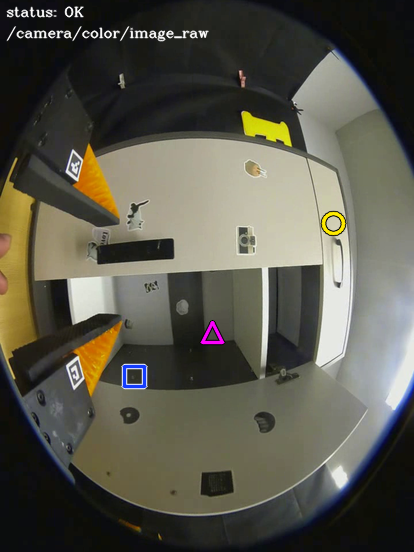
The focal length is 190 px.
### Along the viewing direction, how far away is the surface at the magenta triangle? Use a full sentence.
From the lens, the surface at the magenta triangle is about 613 millimeters away.

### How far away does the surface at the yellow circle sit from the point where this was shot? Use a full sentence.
The surface at the yellow circle appears at a camera distance of 325 millimeters.

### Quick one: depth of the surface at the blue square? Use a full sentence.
In camera coordinates, the surface at the blue square has a depth of 378 millimeters.

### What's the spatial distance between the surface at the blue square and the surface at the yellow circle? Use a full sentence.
The distance separating the surface at the blue square and the surface at the yellow circle is roughly 663 millimeters.

